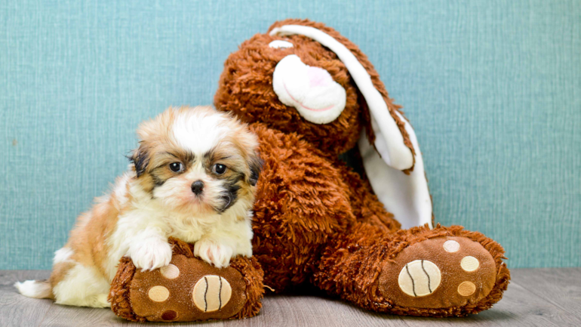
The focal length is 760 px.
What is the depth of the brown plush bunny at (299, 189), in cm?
69.7
